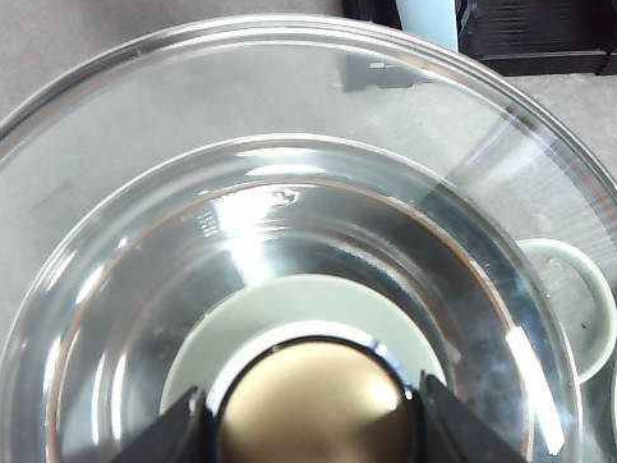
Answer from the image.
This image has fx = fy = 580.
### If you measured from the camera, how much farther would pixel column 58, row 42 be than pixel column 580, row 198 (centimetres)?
About 22.9 cm.

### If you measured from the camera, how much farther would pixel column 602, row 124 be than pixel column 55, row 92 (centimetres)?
About 25.4 cm.

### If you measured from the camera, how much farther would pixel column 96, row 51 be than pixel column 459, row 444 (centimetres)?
About 32.5 cm.

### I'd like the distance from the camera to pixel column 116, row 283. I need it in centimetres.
About 20.4 cm.

